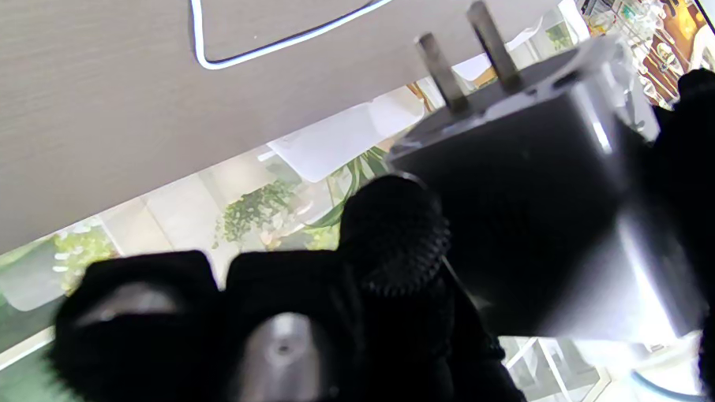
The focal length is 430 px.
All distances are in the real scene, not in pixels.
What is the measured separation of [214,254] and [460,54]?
1.674 feet

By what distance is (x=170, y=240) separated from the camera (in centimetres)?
47.0

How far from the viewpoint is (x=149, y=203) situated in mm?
466

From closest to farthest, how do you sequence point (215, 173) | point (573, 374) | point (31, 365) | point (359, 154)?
1. point (31, 365)
2. point (215, 173)
3. point (359, 154)
4. point (573, 374)

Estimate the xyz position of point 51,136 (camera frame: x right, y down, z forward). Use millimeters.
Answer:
(-177, -37, 252)

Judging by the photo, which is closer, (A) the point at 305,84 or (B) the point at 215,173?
(A) the point at 305,84

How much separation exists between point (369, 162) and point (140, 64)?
1.446 ft

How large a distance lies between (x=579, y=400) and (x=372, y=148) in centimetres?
59.4

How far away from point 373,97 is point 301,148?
6.00 inches

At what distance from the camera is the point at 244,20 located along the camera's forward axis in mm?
252

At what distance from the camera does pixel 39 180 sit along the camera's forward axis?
0.296 meters

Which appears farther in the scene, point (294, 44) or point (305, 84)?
point (305, 84)

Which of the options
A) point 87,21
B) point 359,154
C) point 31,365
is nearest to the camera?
point 87,21

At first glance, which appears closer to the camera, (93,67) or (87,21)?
(87,21)

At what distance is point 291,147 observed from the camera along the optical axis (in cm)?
57.7

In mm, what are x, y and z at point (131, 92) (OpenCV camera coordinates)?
(-133, -64, 256)

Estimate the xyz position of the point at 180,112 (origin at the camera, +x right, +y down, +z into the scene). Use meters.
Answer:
(-0.130, -0.065, 0.320)

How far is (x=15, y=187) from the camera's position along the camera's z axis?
0.934 ft

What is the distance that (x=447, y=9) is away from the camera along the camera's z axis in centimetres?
44.9

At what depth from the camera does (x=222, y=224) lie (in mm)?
506

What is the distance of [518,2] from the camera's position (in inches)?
23.59

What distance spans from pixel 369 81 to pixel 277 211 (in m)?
0.202

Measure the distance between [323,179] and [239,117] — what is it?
8.23 inches
